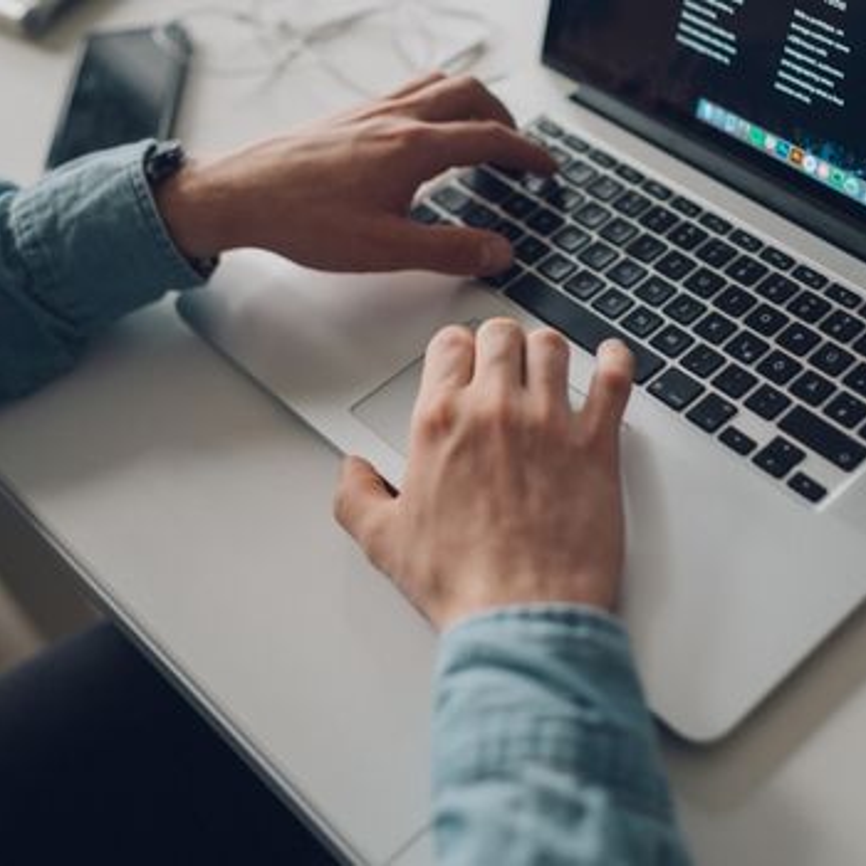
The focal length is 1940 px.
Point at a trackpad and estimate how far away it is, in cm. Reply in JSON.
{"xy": [402, 407], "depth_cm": 89.5}
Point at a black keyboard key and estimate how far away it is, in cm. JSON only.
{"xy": [580, 322], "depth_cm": 91.5}
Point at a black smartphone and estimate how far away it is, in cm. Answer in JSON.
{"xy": [122, 90], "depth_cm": 106.1}
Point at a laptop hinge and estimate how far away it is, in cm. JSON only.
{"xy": [812, 214], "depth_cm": 95.4}
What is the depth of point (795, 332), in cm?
89.9
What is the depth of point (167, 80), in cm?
107.2
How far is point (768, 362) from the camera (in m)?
0.885
